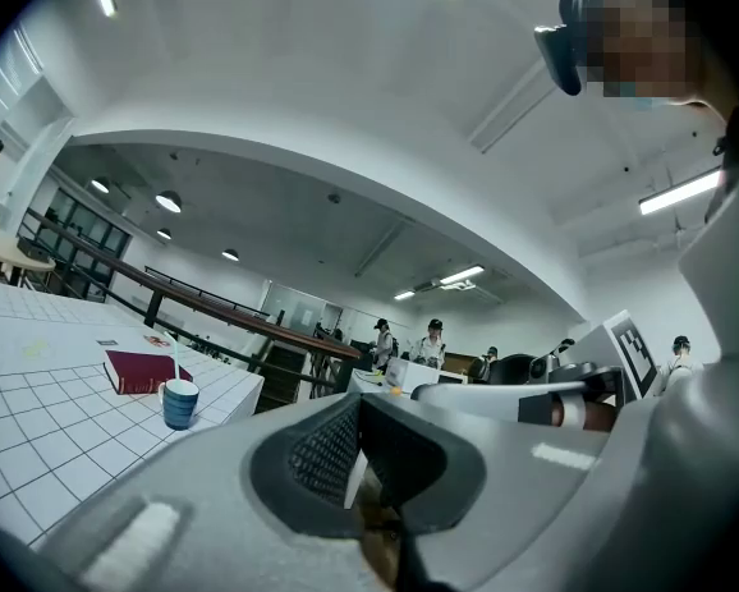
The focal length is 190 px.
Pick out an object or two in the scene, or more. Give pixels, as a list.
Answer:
- cup (180,403)

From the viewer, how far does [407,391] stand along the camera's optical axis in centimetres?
144.1

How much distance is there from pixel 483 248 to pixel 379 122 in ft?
4.995

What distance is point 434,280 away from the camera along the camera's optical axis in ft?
14.477

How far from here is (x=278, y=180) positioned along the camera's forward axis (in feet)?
9.908

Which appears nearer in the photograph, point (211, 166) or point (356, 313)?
point (211, 166)

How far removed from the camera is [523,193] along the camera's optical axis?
76.29 inches

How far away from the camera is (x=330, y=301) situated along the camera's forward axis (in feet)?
17.108

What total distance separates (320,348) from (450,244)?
357.5cm

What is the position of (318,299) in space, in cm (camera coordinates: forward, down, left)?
(518.6, 10.3, 138.5)

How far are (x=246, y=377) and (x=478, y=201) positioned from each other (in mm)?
2195

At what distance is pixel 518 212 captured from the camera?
1826mm

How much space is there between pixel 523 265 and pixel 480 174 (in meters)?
1.041

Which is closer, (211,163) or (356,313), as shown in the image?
(211,163)

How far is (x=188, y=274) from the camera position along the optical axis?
4245 millimetres

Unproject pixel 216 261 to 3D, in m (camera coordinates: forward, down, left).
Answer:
(4.505, -1.008, 4.292)

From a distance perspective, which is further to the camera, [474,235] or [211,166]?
[211,166]

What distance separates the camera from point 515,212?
1.806 metres
